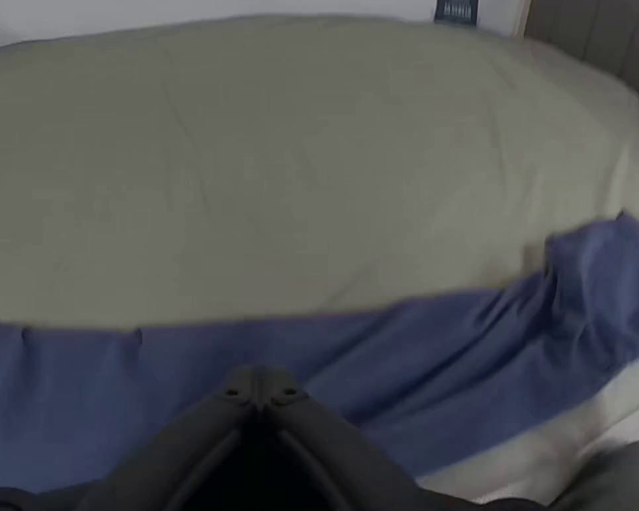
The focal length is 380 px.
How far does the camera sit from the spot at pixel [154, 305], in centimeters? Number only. 26.4
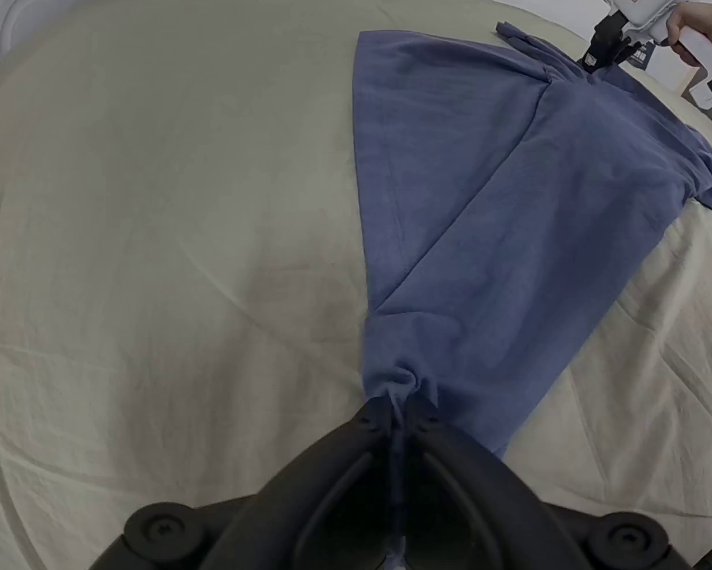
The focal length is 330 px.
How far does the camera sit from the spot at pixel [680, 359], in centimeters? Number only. 13.3
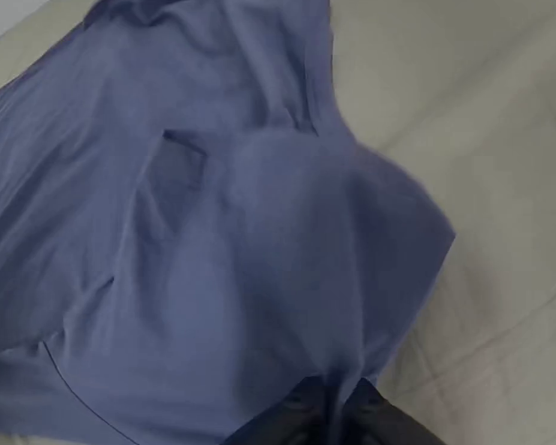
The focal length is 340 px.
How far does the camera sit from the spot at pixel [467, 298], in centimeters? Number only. 13.6
